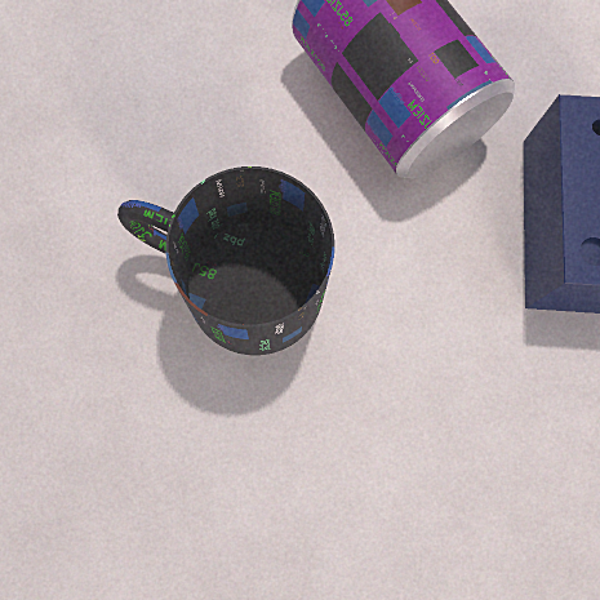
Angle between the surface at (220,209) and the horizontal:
90°
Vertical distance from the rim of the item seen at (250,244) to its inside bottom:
7.0 cm
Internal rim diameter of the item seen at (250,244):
7.4 cm
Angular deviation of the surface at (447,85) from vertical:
78°
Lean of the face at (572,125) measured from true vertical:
90°
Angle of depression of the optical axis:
76°
